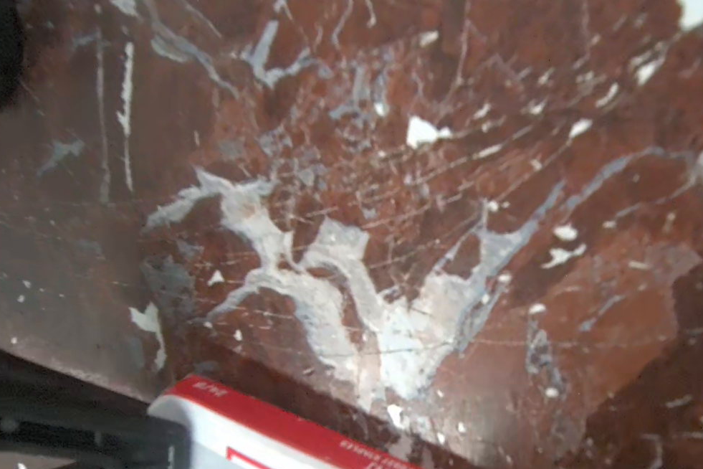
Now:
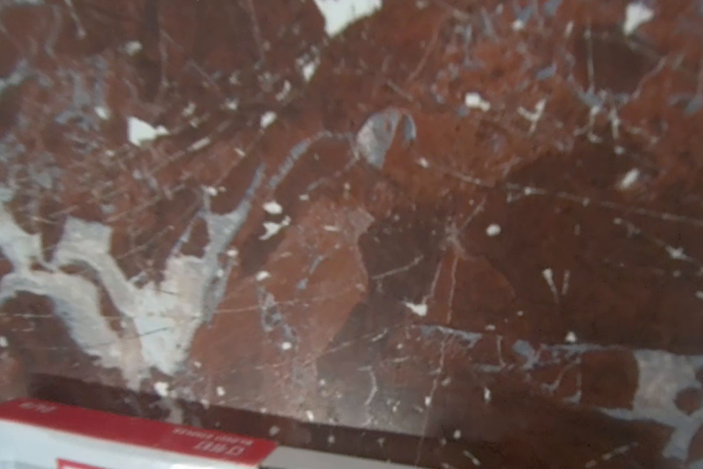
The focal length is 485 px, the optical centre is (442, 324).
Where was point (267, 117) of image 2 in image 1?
[579, 126]
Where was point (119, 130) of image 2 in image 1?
[396, 130]
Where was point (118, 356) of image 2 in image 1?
[353, 370]
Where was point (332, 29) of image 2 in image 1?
[689, 21]
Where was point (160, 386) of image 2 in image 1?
[393, 410]
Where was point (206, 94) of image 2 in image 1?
[507, 94]
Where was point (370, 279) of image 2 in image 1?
[680, 332]
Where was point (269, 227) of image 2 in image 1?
[557, 255]
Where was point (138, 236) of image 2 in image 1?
[398, 246]
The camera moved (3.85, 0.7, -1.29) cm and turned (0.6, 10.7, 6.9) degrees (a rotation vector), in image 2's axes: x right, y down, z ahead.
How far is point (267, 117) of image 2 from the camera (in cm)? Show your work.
Same point in image 1: (579, 126)
Lens distortion: small, but non-square pixels can throw off triangulation
Estimated depth ≈ 9.7 cm
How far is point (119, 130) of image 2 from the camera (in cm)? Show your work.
Same point in image 1: (396, 130)
Lens distortion: small, but non-square pixels can throw off triangulation
Estimated depth ≈ 10.3 cm
